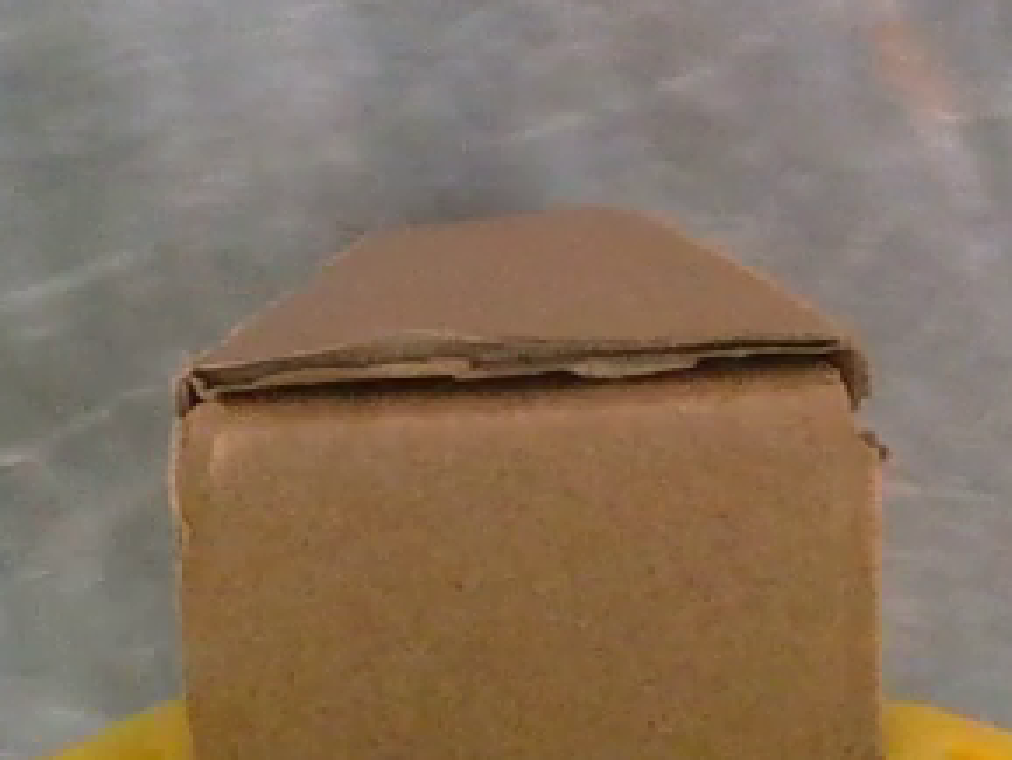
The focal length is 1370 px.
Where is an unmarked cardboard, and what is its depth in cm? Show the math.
Pixel: (527, 492)
Edge pixels: (185, 664), (878, 656)
Span in the image = √((878 - 185)² + (664 - 656)²) = 693 px
True span ≈ 4.0 cm
Depth = focal length × true span / span in the image = 1370 × 4.0 / 693 = 7.9 cm
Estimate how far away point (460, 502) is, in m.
0.08
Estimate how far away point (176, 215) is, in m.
0.22
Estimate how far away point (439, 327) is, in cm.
8.7
